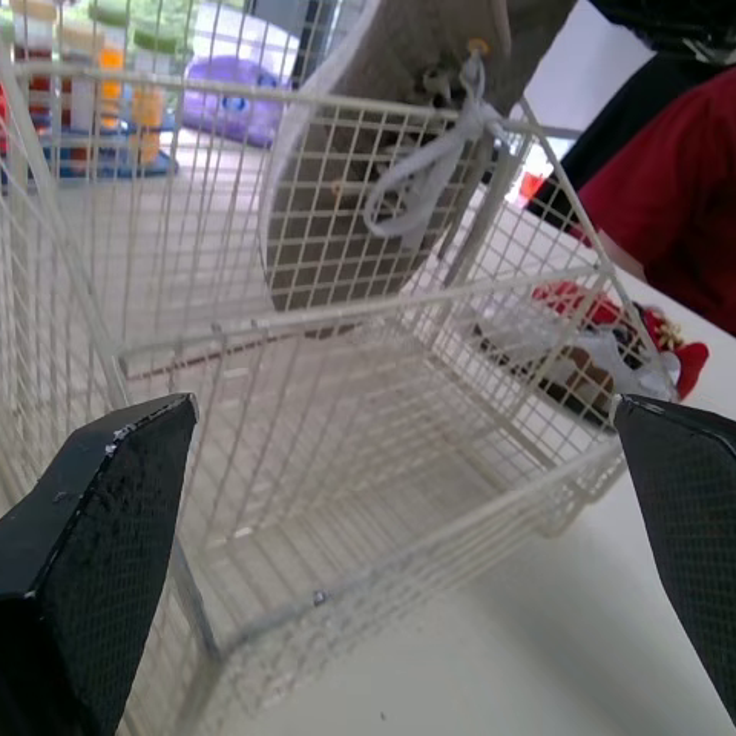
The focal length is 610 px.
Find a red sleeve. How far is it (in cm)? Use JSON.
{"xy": [672, 169], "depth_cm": 84.8}
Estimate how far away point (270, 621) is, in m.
0.122
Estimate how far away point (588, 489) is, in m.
0.301
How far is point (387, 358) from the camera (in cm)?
39.7
